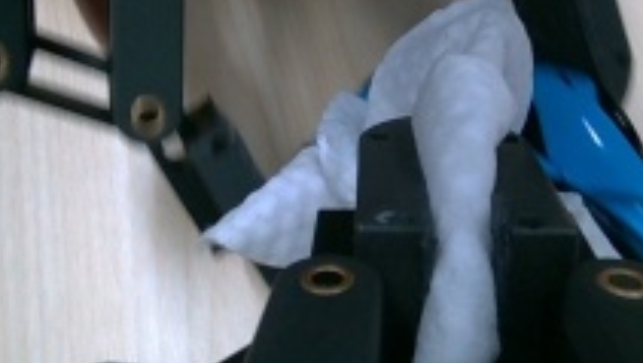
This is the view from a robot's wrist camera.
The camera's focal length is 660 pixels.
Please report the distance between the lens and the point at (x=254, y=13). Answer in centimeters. 15.9
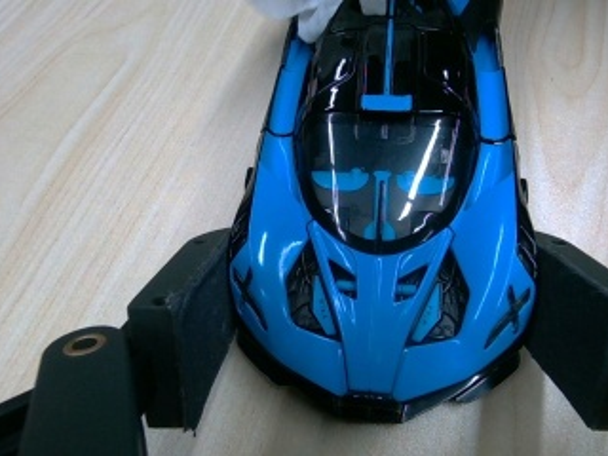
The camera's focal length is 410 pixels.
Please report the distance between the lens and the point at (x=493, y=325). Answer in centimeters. 7.3
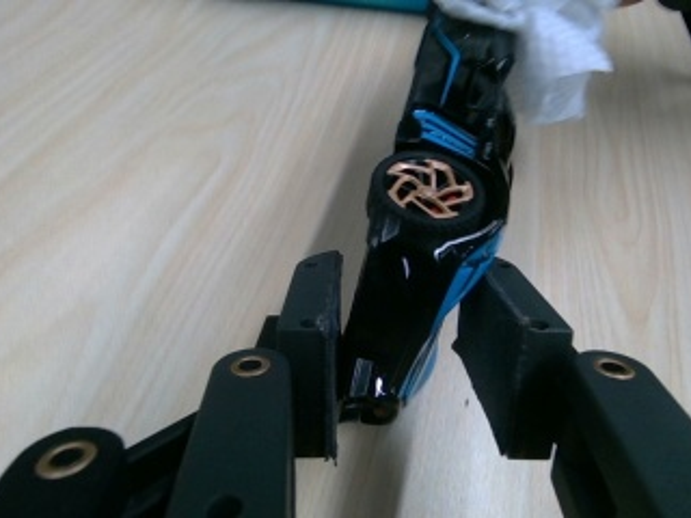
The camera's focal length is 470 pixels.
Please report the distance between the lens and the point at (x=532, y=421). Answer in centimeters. 7.6
